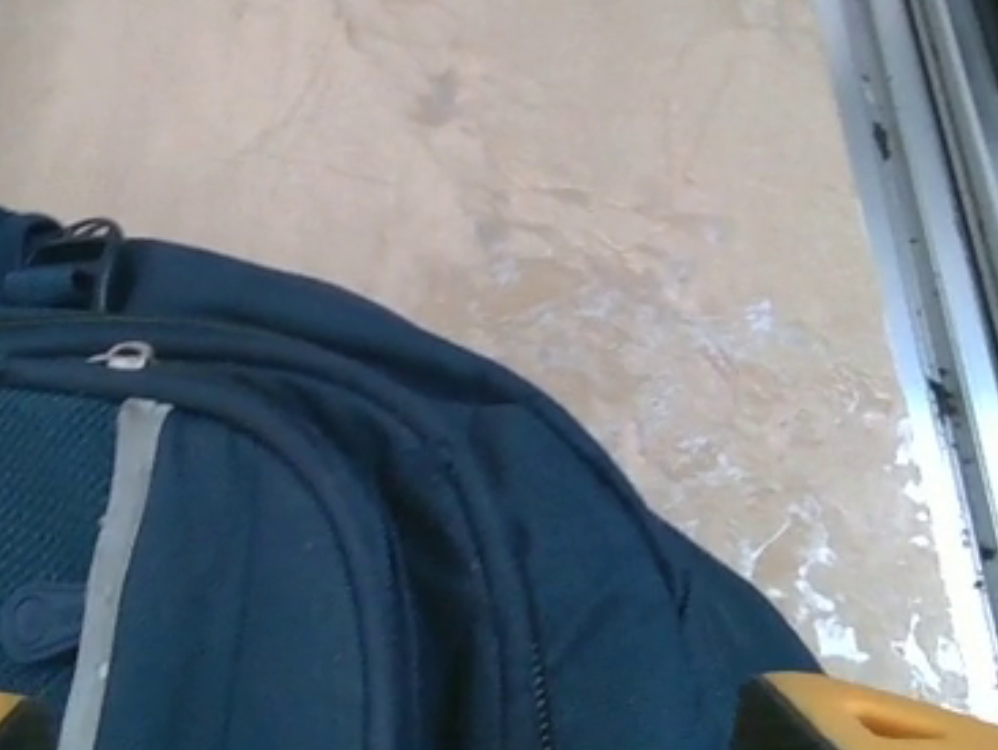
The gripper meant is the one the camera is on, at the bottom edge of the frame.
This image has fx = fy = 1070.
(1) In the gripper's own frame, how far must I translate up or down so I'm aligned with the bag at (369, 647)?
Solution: Down by 4.3cm
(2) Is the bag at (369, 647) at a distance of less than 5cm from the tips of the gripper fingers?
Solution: No
